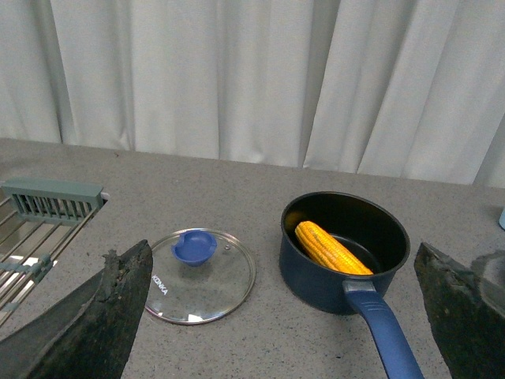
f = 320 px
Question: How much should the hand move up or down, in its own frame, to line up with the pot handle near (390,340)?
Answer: It's 0.179 metres down in the gripper's frame.

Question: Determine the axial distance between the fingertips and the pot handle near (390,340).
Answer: The pot handle near (390,340) is 0.092 metres ahead.

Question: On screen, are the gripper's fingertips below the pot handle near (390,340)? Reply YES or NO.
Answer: NO.

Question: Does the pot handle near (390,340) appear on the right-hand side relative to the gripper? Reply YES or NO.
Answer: YES

